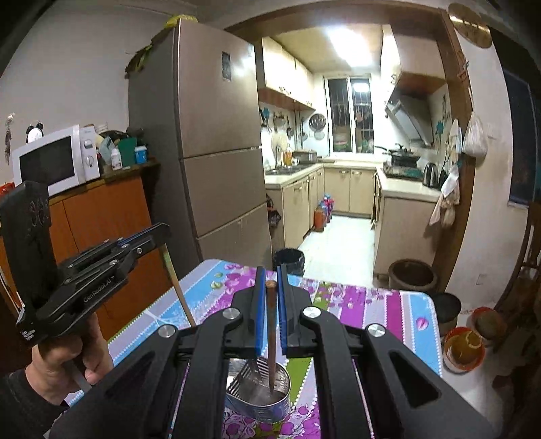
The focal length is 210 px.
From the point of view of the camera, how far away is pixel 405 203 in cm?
123.0

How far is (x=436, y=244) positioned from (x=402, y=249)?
0.978ft

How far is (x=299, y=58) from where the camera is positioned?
6.870 ft

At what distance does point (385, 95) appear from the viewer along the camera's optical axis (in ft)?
5.876

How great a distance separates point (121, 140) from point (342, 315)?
1.039 meters

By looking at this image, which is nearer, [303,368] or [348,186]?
[303,368]

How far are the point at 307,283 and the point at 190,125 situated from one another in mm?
732

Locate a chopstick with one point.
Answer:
[272,338]

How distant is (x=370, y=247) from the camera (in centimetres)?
209.3

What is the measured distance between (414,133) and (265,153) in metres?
1.748

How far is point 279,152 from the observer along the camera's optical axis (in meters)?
2.715

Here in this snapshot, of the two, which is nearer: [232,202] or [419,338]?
[419,338]

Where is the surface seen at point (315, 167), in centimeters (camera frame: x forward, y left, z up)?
(252.6, -56.0, 70.5)

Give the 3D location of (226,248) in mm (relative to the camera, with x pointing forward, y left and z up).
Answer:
(1033, 228, -129)

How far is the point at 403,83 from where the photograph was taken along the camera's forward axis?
1138 mm

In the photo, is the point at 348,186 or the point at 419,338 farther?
the point at 348,186

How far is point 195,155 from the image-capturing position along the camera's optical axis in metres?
0.787

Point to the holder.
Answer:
(266, 398)

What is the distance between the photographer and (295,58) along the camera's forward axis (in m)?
2.022
